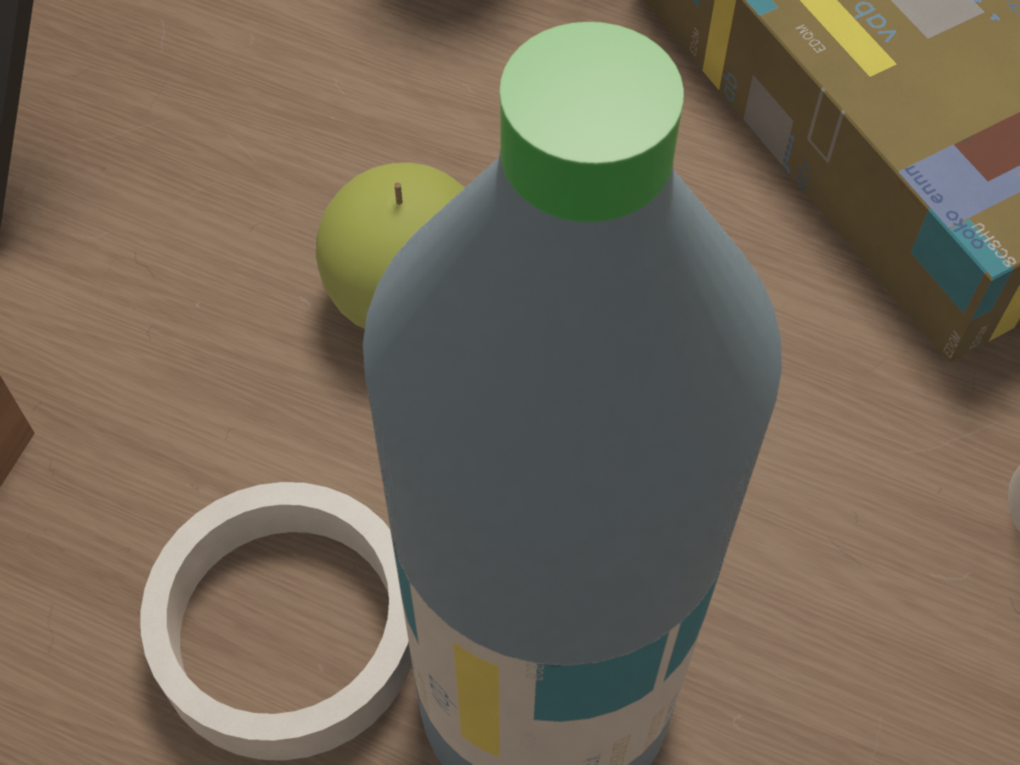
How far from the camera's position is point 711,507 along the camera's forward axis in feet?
0.979

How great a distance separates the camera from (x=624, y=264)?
0.834 feet

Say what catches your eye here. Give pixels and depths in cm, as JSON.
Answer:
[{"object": "bottle", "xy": [567, 416], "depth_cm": 27.0}]

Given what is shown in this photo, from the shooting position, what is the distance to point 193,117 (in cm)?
63.5

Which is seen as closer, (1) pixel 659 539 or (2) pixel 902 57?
(1) pixel 659 539

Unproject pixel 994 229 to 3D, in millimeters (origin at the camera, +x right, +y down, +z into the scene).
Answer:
(177, -56, 534)

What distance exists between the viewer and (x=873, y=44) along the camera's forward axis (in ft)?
1.898

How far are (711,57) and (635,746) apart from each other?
12.70 inches

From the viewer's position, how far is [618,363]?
26.4 cm

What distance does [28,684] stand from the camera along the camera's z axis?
0.508 metres

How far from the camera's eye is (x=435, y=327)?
0.910 ft

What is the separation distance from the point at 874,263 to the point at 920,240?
0.040m

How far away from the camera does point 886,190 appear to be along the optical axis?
55.8 cm

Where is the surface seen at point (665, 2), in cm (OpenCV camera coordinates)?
(7.0, -17.0, 65.1)

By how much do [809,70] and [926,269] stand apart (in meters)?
0.091

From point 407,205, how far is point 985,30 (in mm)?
245

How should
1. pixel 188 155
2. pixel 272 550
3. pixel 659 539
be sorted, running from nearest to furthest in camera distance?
pixel 659 539
pixel 272 550
pixel 188 155

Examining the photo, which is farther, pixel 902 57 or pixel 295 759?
pixel 902 57
